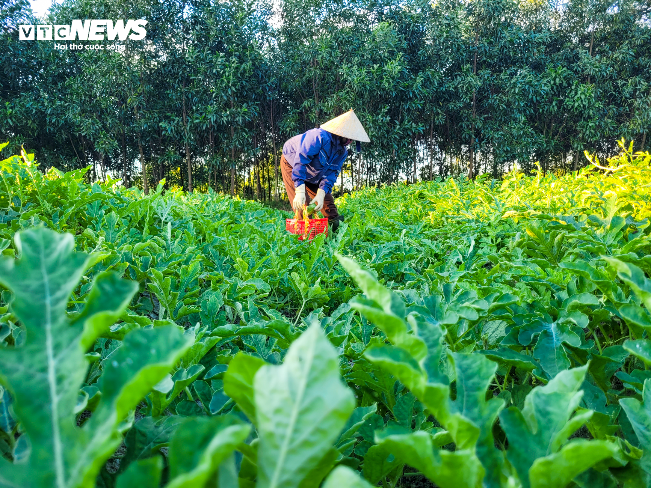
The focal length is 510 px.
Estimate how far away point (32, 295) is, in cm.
100.5
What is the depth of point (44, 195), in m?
1.918
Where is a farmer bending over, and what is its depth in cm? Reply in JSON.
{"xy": [319, 163], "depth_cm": 407.6}
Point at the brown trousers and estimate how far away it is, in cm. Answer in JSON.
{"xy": [310, 195], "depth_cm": 421.4}
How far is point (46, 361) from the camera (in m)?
0.996
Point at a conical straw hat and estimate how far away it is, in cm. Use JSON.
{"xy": [347, 127], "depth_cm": 398.7}
